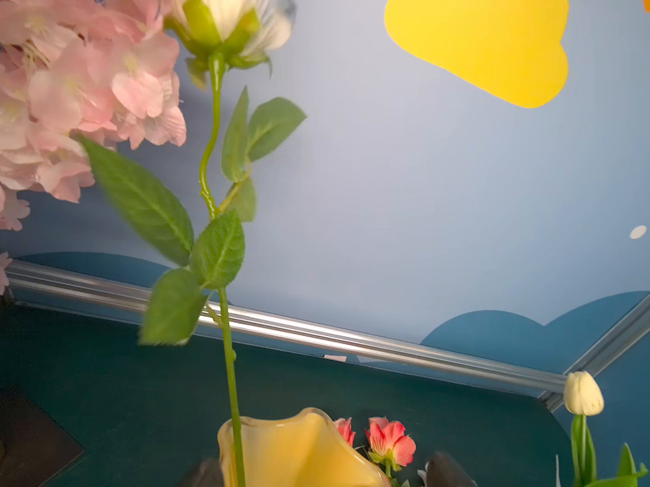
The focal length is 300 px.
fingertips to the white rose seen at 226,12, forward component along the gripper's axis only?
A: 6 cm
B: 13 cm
B
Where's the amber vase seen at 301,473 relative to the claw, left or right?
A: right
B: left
B
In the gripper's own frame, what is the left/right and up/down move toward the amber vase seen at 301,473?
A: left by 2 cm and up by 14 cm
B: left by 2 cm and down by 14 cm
B
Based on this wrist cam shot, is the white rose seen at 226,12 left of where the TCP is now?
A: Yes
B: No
A
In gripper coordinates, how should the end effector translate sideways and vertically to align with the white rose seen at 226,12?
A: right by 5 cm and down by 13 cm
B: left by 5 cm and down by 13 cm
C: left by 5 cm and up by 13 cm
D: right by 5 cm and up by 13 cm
C
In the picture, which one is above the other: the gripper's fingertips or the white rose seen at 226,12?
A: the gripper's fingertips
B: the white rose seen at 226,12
B
